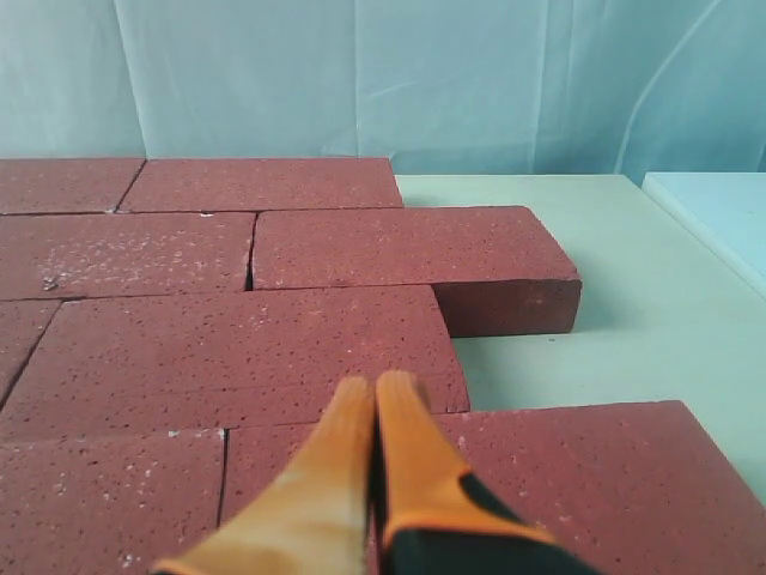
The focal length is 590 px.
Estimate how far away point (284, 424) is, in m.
0.292
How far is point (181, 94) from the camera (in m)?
0.661
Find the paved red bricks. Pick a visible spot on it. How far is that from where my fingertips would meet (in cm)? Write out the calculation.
Where the fingertips would meet: at (379, 419), depth ≈ 12.0 cm
Paved red bricks: at (238, 347), depth ≈ 34.1 cm
Forward = object depth − fingertip depth = 34.1 − 12.0 = 22.1 cm
Right of the fingertips ≈ -8.2 cm
Down from the fingertips ≈ 1.8 cm
Total distance = √(forward² + right² + down²) = √(22.1² + (-8.2)² + 1.8²) = 23.6 cm
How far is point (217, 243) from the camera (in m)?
0.443
